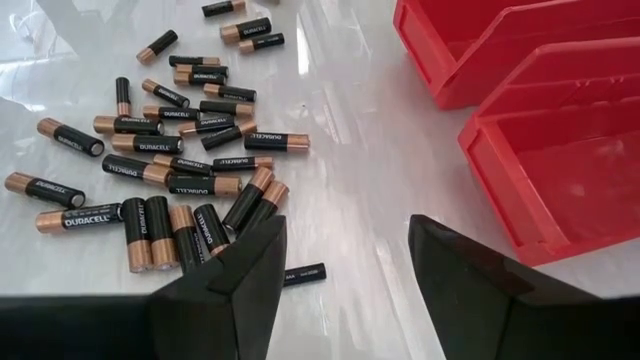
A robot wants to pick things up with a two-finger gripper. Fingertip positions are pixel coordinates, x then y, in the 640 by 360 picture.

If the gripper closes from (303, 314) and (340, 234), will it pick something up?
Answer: No

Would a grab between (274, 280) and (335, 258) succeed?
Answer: Yes

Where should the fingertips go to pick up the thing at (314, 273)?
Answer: [[267, 288], [345, 262]]

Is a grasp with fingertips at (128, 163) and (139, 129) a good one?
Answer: No

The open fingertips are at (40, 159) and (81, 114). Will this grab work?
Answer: Yes

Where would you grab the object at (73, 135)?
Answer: [[55, 162], [87, 119]]

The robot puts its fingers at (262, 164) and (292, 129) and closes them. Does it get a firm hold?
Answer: No

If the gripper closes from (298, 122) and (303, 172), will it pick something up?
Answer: Yes

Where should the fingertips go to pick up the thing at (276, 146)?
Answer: [[236, 145], [318, 145]]

